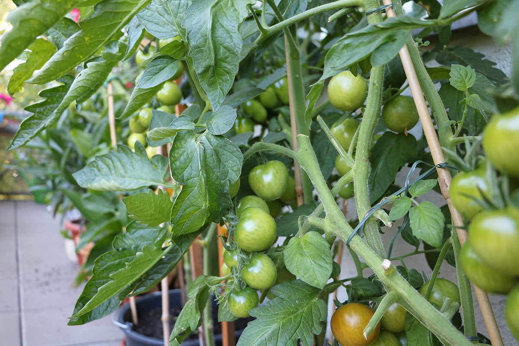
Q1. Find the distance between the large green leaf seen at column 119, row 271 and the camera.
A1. Approximately 60.7 centimeters.

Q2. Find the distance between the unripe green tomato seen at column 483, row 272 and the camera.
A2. Approximately 39.0 centimeters.

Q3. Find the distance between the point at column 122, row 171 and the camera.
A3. Approximately 70.6 centimeters.

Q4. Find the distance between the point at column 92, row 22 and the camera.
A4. Approximately 55.6 centimeters.

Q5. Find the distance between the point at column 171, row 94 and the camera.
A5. Approximately 80.1 centimeters.

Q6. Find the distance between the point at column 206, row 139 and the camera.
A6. Approximately 56.0 centimeters.

